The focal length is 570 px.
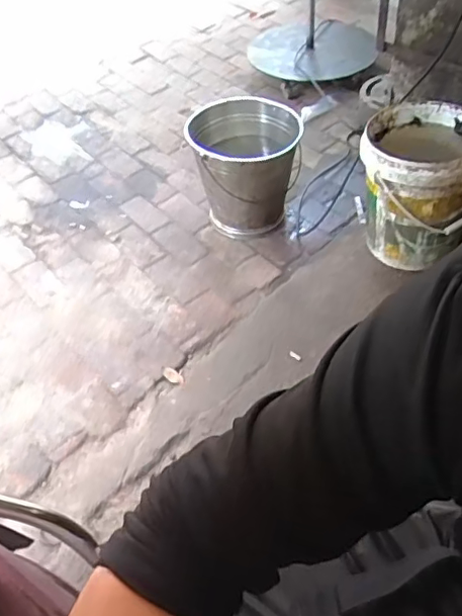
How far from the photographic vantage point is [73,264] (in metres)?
1.818

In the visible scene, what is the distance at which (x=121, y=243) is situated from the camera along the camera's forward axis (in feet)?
6.041

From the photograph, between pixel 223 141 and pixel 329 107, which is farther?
pixel 329 107

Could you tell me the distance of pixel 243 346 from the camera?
4.886ft

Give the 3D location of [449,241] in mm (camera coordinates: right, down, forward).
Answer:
(571, -174, 1481)

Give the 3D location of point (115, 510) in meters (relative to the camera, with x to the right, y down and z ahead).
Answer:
(-0.246, 0.432, 1.240)

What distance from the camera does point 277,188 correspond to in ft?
5.279

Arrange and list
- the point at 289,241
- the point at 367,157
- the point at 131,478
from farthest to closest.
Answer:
the point at 289,241 > the point at 367,157 > the point at 131,478

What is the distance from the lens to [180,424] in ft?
4.428

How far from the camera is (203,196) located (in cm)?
188.9

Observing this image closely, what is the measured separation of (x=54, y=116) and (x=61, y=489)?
1.681 meters

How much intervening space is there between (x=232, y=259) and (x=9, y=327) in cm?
66.6

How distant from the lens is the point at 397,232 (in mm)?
1489

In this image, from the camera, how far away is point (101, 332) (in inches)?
63.42

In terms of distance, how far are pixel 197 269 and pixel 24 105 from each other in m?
1.401

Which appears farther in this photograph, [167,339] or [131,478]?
[167,339]

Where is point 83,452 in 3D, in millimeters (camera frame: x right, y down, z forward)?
(-342, 336, 1347)

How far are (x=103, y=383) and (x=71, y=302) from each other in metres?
0.326

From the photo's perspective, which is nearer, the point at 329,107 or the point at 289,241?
the point at 289,241

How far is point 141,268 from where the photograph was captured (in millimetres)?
1735

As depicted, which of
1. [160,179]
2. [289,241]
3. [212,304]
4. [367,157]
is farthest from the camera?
[160,179]

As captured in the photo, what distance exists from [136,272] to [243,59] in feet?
4.475

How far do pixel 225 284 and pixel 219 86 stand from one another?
49.22 inches
